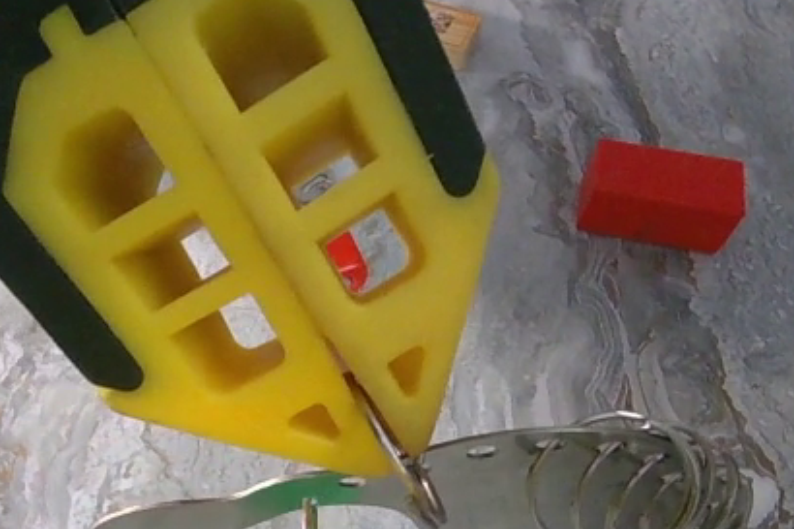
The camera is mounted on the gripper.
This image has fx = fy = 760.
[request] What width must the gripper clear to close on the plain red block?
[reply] 0.040 m
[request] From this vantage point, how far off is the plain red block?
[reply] 0.308 m
